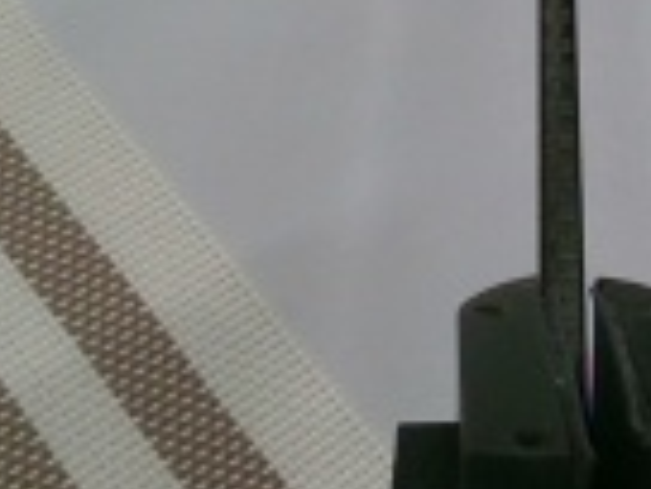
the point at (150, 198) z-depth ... 167 millimetres
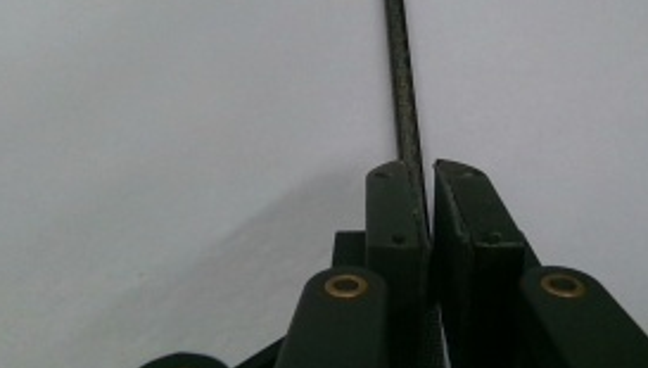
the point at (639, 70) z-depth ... 124 millimetres
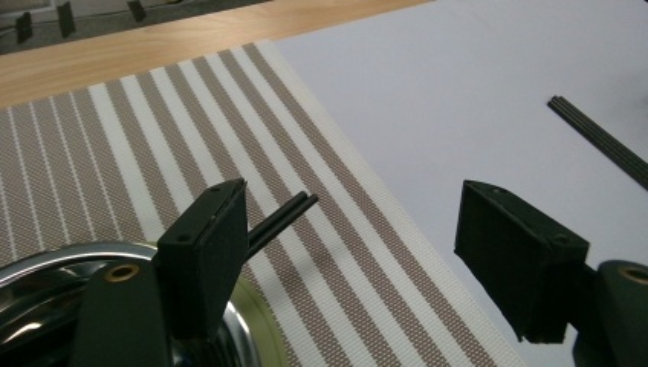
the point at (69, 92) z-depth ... 244 millimetres
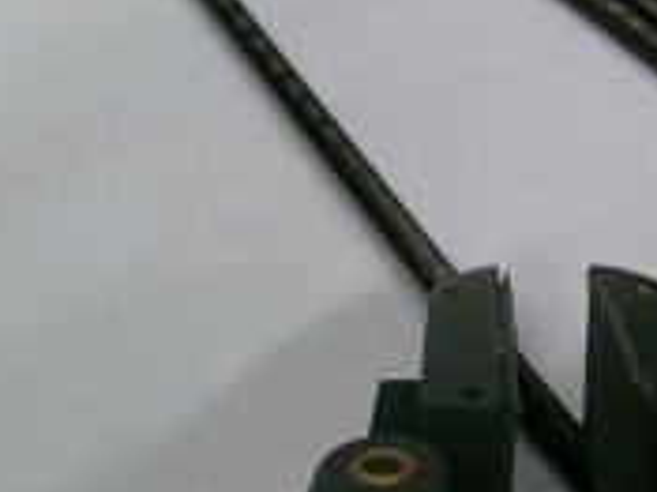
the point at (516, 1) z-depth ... 139 millimetres
